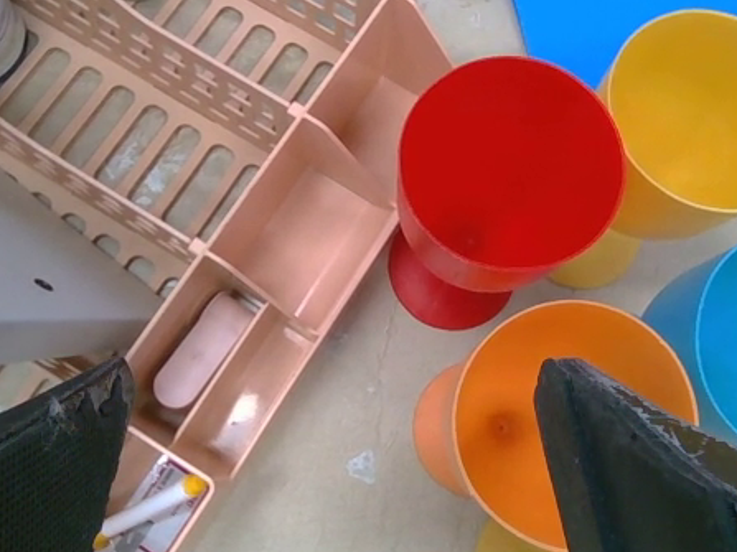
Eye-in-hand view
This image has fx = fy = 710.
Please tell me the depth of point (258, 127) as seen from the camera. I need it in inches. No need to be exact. About 15 inches.
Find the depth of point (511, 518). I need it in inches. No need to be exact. About 10 inches.
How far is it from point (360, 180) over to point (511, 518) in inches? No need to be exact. About 8 inches.
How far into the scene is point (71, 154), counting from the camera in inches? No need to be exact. About 16 inches.
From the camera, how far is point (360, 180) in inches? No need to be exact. About 15 inches.
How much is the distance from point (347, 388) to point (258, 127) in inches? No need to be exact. About 6 inches.
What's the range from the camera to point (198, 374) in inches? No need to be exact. About 13 inches.
